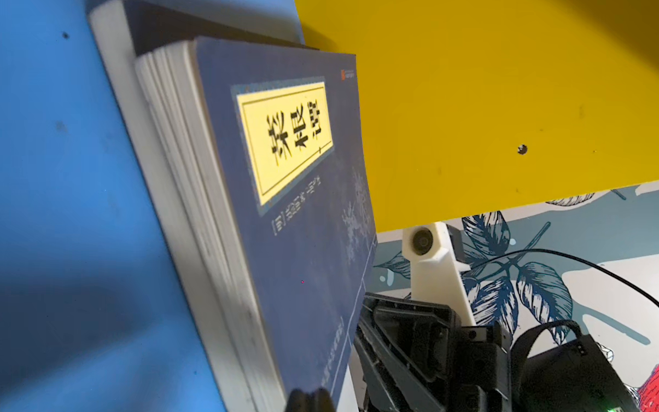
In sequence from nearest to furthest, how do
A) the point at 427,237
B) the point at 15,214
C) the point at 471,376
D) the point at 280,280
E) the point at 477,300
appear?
1. the point at 15,214
2. the point at 280,280
3. the point at 471,376
4. the point at 427,237
5. the point at 477,300

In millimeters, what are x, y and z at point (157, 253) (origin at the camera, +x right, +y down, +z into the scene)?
(-47, 12, 99)

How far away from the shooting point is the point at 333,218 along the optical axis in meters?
0.18

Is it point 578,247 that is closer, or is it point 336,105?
point 336,105

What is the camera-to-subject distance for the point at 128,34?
87mm

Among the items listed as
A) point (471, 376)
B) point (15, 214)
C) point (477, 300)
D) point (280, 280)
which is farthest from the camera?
point (477, 300)

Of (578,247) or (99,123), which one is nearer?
(99,123)

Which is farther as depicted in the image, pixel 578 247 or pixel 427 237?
pixel 578 247

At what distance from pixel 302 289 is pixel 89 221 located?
70mm

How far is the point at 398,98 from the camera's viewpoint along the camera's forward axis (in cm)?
26.1

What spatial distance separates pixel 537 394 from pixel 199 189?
0.959ft

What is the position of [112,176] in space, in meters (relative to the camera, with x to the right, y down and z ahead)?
(-0.054, -0.007, 0.088)

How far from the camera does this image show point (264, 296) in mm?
103

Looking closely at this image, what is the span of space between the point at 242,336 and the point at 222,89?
63mm

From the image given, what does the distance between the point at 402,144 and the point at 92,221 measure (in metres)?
0.22

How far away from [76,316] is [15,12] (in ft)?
0.20

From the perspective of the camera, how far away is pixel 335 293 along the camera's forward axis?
16.5 centimetres

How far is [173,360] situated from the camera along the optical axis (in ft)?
0.32

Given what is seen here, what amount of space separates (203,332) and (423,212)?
202 millimetres

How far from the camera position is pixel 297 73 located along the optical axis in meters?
0.15

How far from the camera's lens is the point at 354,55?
259 millimetres

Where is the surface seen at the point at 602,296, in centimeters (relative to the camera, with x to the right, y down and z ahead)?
(40.7, 12.5, 58.6)

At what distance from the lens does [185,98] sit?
0.278 ft
